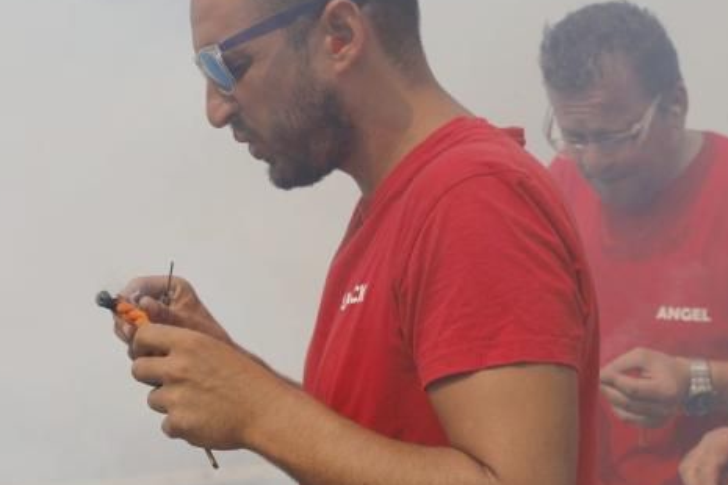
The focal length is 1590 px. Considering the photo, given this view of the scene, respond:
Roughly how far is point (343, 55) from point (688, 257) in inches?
63.4

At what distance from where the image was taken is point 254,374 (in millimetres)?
1671

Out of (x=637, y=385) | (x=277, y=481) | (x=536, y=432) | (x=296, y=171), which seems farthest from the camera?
(x=277, y=481)

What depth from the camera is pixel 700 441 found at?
9.73 ft

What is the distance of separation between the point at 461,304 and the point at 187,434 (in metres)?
0.32

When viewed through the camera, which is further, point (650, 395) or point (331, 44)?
point (650, 395)

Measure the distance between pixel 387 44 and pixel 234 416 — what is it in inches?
18.4

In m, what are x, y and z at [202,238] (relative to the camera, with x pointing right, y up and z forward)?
(-1.02, 0.02, 10.19)

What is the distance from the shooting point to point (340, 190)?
10.7m

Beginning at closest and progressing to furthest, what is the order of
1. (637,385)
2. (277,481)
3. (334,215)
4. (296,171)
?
1. (296,171)
2. (637,385)
3. (277,481)
4. (334,215)

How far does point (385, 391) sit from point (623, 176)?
1766 millimetres

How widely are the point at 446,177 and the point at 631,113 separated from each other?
174 centimetres

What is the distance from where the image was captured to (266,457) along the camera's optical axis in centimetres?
167

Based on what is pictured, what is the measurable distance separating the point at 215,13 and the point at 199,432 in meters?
0.48

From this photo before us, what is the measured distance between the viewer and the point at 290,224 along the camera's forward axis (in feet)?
34.2

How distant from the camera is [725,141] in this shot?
3376 mm

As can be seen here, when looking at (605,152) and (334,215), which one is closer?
(605,152)

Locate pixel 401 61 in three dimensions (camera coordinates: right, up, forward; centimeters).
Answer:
(4, 21, 183)

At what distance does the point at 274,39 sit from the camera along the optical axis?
1.78 m

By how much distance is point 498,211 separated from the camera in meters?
1.61

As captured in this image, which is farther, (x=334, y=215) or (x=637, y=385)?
(x=334, y=215)

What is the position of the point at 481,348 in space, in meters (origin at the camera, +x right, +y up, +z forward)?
(0.11, -0.10, 1.55)

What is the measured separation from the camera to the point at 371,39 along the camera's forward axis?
1.80m
